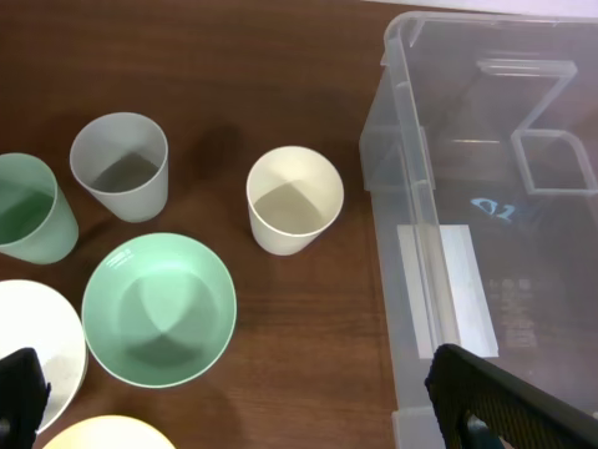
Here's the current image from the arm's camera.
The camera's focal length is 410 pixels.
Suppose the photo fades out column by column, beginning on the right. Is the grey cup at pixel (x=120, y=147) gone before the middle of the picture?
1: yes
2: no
2: no
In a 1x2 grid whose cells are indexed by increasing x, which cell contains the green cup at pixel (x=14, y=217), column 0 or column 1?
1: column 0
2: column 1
1: column 0
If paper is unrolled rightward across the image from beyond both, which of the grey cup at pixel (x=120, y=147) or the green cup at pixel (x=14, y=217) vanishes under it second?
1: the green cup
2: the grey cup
2: the grey cup
